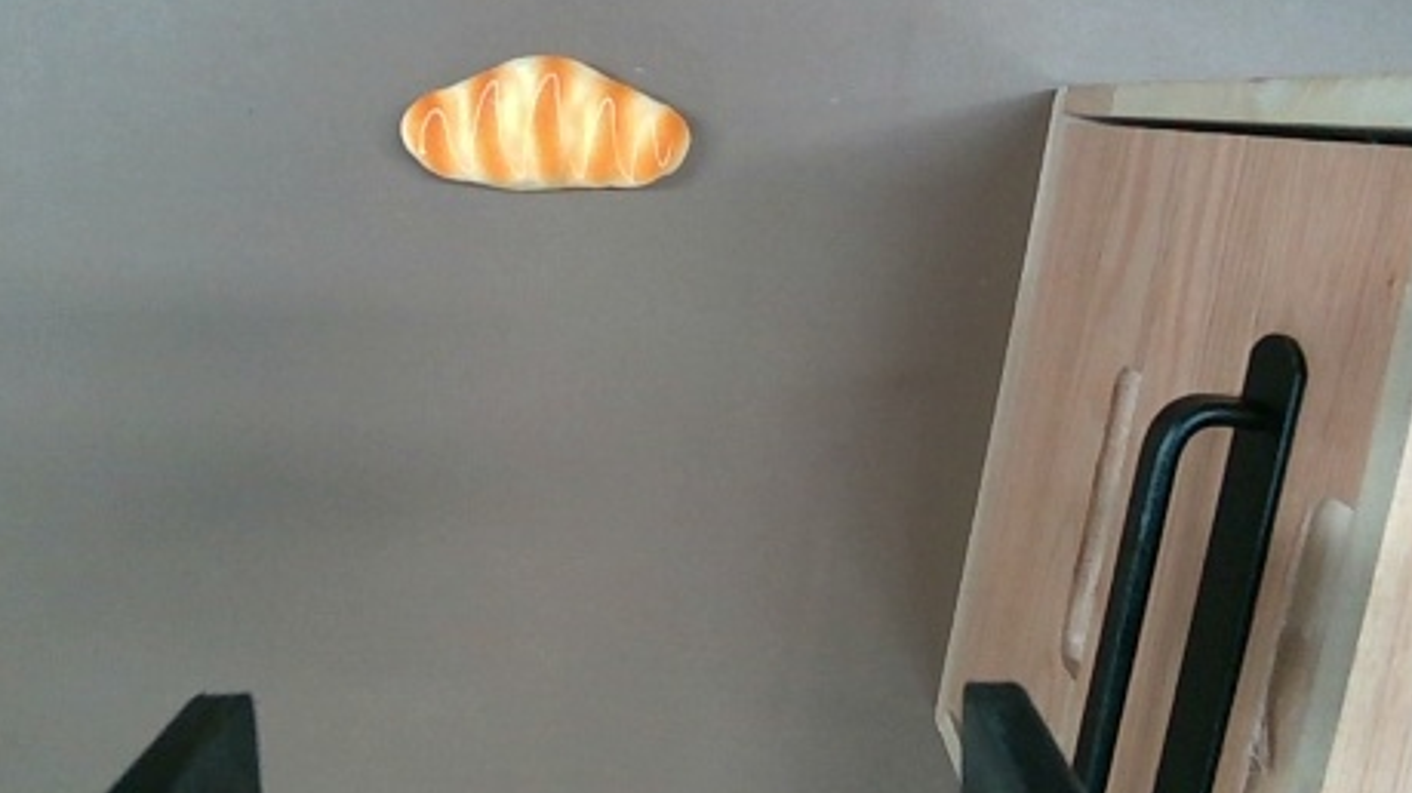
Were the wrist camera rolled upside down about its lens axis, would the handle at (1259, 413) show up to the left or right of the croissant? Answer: left
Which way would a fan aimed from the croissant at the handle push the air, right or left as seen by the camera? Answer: right
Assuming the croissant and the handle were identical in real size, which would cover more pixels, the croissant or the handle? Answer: the handle
